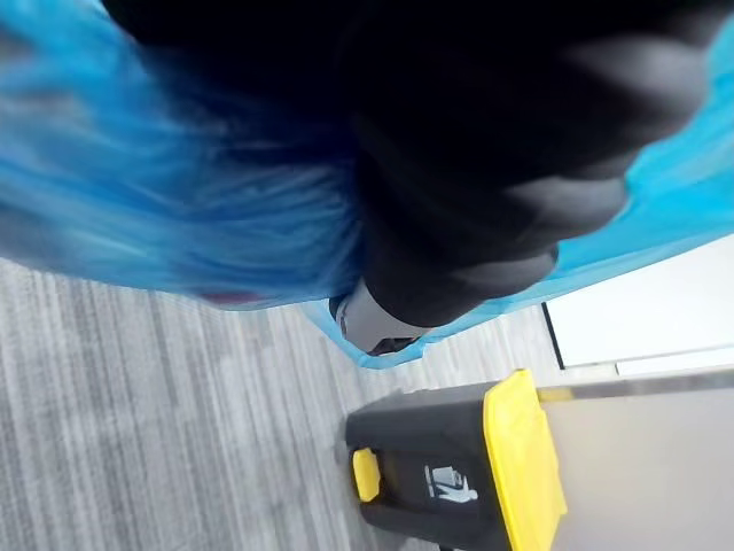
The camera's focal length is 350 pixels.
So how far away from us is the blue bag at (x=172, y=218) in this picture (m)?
0.075 m
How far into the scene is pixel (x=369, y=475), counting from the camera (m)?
0.907 m
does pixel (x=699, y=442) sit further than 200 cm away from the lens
nope
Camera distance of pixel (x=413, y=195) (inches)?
2.5 in
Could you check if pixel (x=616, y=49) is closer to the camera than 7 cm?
yep
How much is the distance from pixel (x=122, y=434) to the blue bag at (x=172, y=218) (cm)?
70.1 cm
